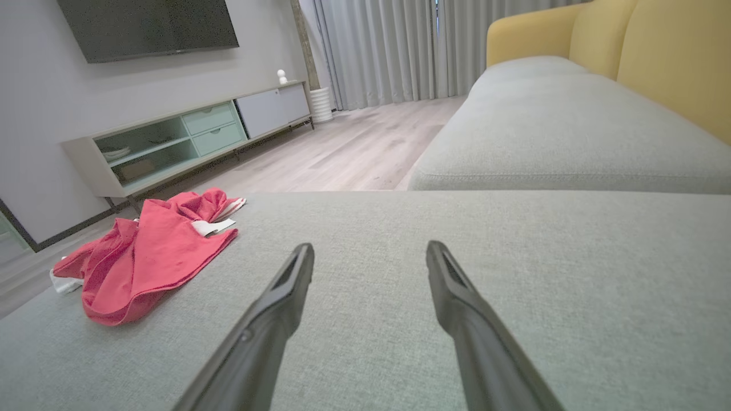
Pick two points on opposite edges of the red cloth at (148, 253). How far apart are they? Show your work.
Physical span ~ 22.9 cm
Edges: (83, 302), (225, 196)
Span in pixels = sqrt((225 - 83)**2 + (302 - 196)**2) = 177 px
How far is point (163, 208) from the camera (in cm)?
38.9
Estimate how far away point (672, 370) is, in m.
0.150
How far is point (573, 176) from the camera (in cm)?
46.4
